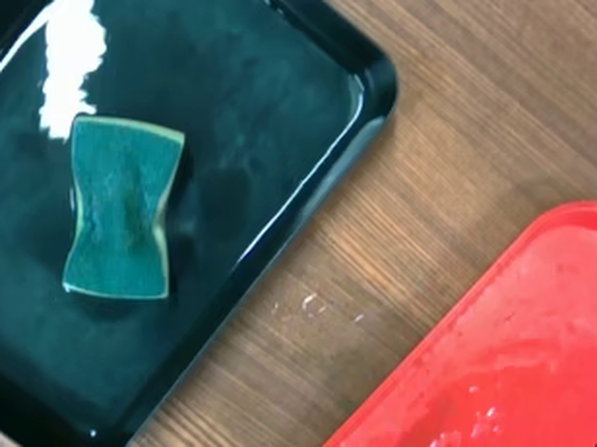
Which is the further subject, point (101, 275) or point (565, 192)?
point (565, 192)

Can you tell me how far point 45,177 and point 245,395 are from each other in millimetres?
165

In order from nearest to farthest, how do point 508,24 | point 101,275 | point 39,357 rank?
point 101,275 → point 39,357 → point 508,24

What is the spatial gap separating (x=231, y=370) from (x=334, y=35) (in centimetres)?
19.4

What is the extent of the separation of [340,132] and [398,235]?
0.068 metres

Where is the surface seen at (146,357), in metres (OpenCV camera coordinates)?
(-0.086, 0.075, 0.347)

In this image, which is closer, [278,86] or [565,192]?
[278,86]

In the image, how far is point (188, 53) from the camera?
34.4cm

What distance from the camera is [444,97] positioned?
36.9 cm

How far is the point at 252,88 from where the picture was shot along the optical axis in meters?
0.350

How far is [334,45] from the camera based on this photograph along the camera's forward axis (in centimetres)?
34.8

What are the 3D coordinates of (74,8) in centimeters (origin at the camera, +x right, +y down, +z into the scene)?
(-12.0, -11.4, 33.5)

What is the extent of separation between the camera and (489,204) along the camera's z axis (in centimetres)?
37.5

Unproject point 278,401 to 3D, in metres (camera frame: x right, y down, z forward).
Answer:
(-0.012, 0.104, 0.362)

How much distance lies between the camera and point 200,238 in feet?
1.143

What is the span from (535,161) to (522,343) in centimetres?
10.8

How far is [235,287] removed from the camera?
351 mm

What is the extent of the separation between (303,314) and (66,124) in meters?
0.167

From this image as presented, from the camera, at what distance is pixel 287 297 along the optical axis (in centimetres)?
36.0

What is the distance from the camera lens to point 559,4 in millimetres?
376

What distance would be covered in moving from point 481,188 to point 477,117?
4.1cm

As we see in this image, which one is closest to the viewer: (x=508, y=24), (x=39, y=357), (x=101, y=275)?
(x=101, y=275)

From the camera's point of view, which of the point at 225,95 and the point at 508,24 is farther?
the point at 508,24
